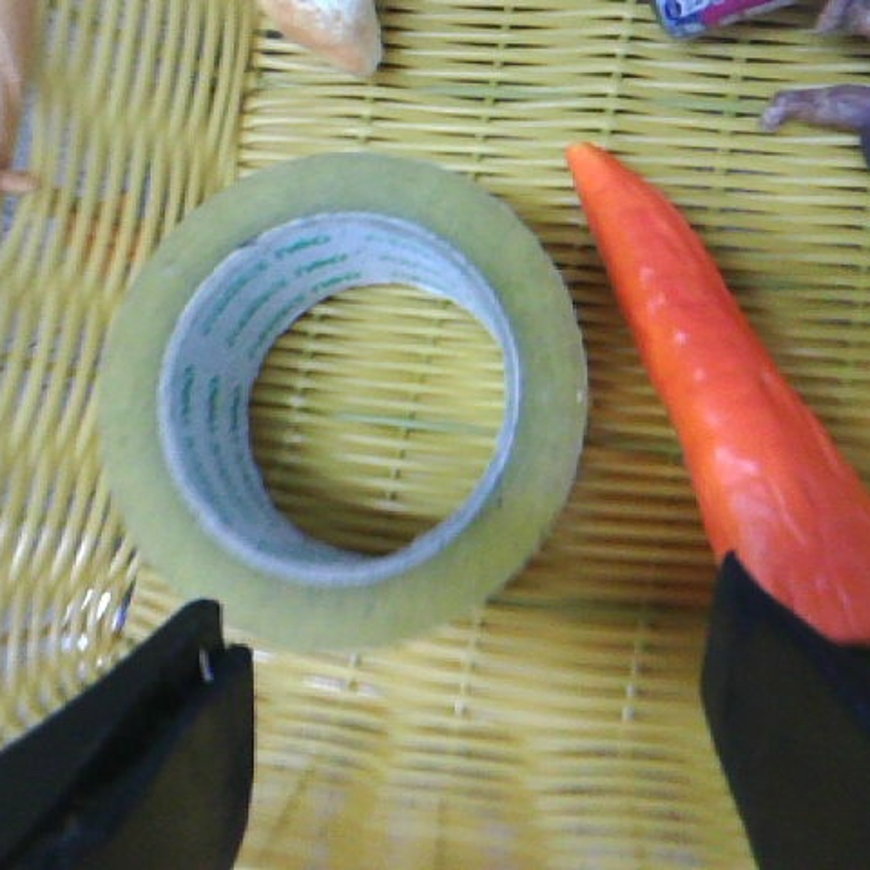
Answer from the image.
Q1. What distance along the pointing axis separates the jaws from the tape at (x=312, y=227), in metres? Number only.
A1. 0.108

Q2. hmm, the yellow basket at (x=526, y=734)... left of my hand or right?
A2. right

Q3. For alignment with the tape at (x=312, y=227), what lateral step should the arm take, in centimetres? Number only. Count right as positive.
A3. -3.6

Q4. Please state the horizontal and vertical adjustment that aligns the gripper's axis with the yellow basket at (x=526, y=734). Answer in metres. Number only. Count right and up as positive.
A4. (0.015, -0.086)

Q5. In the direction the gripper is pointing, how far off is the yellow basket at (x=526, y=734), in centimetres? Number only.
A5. 8.7

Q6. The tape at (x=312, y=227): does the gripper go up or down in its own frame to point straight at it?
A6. up

